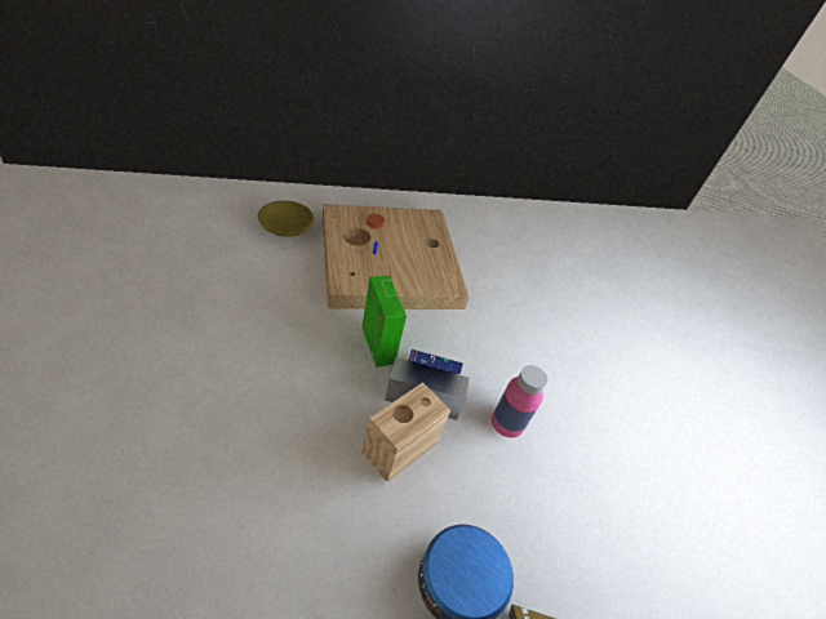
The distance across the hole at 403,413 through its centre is 2.2 cm.
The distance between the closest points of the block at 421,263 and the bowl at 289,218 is 1.5 cm.
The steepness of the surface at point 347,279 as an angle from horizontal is 3 degrees.
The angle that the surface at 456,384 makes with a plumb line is 90 degrees.
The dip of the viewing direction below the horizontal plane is 45 degrees.
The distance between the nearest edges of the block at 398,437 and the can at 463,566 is 7.7 cm.
